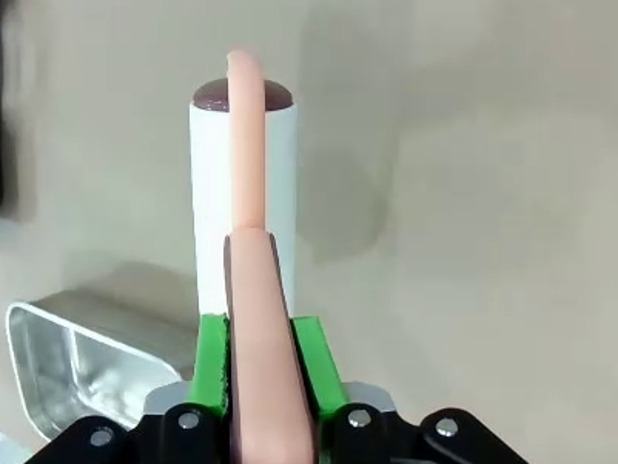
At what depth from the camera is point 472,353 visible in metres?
0.282

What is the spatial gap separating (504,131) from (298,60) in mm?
110

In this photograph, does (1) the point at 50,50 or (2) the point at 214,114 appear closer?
(2) the point at 214,114

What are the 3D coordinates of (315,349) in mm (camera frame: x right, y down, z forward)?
(2, 30, 142)

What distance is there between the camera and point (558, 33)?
221mm

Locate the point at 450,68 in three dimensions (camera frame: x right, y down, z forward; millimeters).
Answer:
(66, -75, 247)

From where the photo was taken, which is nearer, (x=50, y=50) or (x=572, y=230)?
(x=572, y=230)

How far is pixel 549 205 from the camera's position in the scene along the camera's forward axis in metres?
0.245

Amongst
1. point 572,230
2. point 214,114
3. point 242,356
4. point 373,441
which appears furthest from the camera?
point 572,230

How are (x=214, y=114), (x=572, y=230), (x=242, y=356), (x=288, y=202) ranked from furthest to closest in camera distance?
(x=572, y=230) > (x=288, y=202) > (x=214, y=114) > (x=242, y=356)

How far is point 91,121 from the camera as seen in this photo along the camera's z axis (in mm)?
357

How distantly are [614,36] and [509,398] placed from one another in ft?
0.618

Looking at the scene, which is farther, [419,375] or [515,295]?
[419,375]

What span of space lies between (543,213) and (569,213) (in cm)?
1.3

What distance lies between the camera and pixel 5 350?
50.8 centimetres

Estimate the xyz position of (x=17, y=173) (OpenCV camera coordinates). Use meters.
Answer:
(-0.238, -0.046, 0.414)

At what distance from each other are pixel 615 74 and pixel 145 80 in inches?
10.36

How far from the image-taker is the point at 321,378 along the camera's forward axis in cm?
13.1

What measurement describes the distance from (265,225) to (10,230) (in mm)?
347

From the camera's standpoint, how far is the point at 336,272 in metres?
0.305

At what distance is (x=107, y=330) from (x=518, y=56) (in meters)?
0.285

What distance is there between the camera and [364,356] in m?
0.312

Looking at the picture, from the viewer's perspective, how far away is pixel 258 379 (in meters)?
0.128
